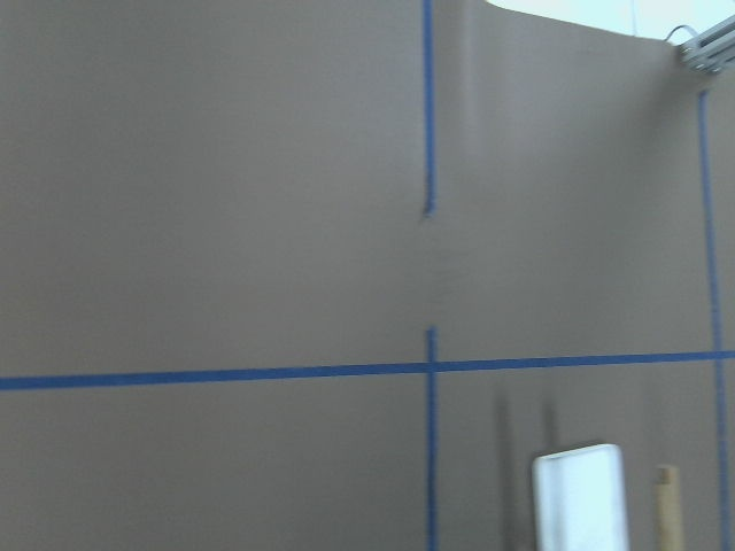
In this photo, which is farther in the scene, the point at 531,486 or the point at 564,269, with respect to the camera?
the point at 564,269

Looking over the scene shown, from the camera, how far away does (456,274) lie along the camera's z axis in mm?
553

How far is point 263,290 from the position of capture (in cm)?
48.3

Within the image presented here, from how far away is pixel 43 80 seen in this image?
438 mm

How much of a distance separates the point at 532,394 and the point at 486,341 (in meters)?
0.08

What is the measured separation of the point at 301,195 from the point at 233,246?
0.08m

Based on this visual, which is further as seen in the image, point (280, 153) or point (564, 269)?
point (564, 269)

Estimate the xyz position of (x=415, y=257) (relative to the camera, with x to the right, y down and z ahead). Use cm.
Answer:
(4.7, -2.1, 53.8)

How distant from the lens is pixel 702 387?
2.154 feet

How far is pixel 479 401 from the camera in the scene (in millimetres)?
548

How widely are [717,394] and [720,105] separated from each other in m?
0.38

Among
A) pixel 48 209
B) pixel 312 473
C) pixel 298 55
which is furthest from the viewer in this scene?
pixel 298 55

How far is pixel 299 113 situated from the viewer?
1.676ft

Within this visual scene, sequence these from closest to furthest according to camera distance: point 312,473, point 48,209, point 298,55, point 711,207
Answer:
point 48,209
point 312,473
point 298,55
point 711,207

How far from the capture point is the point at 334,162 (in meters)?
0.52

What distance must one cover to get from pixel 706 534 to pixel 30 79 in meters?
0.86

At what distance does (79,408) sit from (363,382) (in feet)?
0.79

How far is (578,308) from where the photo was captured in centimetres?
60.3

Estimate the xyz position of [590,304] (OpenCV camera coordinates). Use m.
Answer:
(0.254, 0.030, 0.610)

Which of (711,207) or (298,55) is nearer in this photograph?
(298,55)

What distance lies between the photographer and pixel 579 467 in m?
0.58

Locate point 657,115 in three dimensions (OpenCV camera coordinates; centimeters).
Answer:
(36.6, -20.7, 67.4)

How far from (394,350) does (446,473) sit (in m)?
0.13
